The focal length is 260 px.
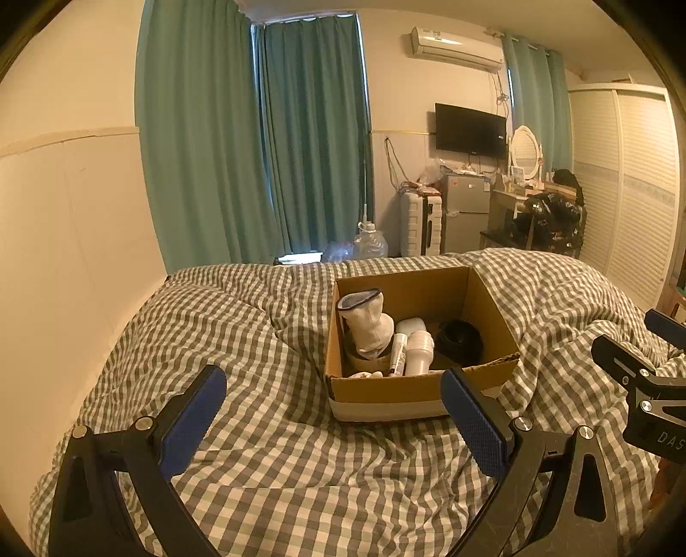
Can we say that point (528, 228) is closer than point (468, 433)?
No

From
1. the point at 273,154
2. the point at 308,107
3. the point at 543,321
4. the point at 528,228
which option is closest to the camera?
the point at 543,321

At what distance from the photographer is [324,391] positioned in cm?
34.8

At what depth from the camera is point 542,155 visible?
1.383m

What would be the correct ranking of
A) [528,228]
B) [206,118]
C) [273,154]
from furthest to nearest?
[273,154] > [528,228] > [206,118]

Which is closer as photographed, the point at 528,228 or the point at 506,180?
the point at 528,228

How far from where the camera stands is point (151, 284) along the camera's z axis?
71.8cm

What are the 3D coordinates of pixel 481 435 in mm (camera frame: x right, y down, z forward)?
(50, 48, 70)

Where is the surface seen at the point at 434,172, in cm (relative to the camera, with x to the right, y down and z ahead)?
(79.9, -96.8, 183.8)

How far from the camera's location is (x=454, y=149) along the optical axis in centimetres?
165.4

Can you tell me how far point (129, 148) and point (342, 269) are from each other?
0.768 meters

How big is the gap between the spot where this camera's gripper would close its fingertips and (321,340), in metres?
0.301

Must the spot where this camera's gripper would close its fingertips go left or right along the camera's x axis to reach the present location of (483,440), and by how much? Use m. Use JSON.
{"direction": "right", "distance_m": 0.051}

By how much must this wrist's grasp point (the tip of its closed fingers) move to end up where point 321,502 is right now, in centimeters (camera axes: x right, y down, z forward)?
(-1.1, 14.4, 4.4)

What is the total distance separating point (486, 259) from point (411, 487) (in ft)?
1.563

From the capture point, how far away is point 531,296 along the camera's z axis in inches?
15.13

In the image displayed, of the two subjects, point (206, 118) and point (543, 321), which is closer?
point (543, 321)

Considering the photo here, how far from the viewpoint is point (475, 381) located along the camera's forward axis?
0.806 ft

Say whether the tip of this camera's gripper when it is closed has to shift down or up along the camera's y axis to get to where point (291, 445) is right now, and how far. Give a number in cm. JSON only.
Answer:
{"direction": "down", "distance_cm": 12.2}

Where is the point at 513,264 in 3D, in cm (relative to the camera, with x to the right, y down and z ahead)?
(37.9, -6.2, 46.4)

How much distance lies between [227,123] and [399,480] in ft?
5.653

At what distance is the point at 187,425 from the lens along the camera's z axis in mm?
71

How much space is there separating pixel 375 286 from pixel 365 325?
80 mm

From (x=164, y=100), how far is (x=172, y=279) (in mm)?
761

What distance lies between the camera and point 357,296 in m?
0.359

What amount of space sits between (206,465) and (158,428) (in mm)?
172

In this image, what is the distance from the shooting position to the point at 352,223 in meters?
2.224
